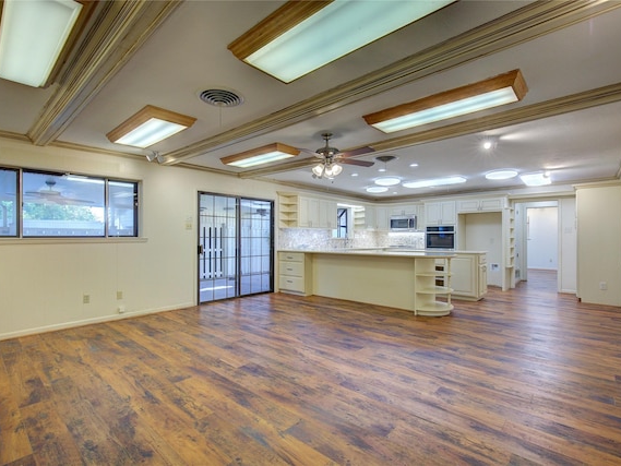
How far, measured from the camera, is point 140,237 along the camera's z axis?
16.1ft

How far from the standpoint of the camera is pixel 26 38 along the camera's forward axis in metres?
1.87

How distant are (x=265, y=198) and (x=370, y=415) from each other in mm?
5179

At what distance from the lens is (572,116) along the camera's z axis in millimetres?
3267

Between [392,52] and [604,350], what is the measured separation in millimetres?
3796

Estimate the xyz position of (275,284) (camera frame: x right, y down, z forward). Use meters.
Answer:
(-0.77, 1.12, 6.97)

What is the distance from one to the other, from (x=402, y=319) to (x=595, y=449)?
2.88 m

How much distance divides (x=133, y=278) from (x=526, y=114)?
17.7ft

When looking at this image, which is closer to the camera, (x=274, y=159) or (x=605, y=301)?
(x=274, y=159)

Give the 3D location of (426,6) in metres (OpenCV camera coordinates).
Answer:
(0.56, -1.10, 1.58)

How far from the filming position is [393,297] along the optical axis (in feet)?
17.9

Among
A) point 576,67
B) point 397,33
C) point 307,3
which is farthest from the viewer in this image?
point 576,67

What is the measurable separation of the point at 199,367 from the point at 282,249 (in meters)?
4.20

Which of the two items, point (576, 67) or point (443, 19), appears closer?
point (443, 19)

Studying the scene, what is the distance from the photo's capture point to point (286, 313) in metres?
5.05

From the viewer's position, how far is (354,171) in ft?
19.4

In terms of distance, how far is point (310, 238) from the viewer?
7987 millimetres

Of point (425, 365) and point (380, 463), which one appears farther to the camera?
point (425, 365)

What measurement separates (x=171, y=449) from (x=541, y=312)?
5690 millimetres

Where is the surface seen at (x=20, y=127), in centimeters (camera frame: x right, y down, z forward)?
(-328, -119, 353)

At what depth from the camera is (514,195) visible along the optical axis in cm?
752

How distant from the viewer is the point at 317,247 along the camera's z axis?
816 centimetres

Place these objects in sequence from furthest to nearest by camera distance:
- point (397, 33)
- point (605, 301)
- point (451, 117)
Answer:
point (605, 301)
point (451, 117)
point (397, 33)
